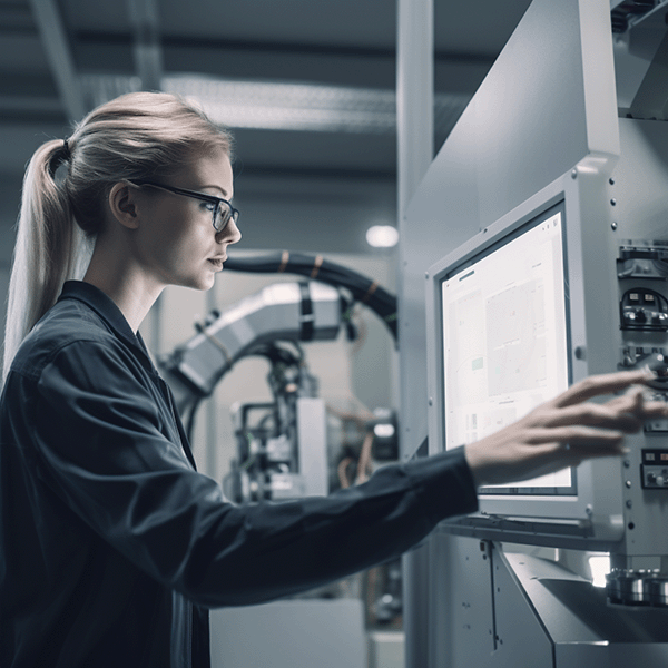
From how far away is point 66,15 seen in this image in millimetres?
3072

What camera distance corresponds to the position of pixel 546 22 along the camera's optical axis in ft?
3.14

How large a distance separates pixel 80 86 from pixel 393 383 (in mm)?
2252

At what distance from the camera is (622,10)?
3.34 feet

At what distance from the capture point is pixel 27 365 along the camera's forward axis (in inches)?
28.3

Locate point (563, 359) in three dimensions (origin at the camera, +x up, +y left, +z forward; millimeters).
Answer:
(-29, -264, 801)

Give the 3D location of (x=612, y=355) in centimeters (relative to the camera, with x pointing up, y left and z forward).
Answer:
(-2, -30, 75)

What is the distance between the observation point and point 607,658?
810mm

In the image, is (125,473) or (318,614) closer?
(125,473)

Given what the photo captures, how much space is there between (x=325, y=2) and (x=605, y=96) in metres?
2.53

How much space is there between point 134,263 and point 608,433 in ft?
2.02

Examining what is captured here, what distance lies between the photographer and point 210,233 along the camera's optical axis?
0.92 meters

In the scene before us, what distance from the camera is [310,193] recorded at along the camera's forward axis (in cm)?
436

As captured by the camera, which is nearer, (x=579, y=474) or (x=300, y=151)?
(x=579, y=474)

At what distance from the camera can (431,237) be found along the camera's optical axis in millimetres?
1491

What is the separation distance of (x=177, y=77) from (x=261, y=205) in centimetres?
111

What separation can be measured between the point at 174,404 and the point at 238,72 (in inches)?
106

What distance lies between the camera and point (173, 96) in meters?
0.96

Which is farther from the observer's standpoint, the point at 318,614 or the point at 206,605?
the point at 318,614

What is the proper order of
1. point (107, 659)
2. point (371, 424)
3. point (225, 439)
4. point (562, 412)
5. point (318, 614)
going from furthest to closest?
point (225, 439), point (371, 424), point (318, 614), point (107, 659), point (562, 412)

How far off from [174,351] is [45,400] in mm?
2213

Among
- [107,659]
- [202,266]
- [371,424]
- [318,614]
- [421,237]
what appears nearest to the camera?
[107,659]

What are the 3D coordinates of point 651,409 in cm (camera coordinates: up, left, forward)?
(-6, -26, 58)
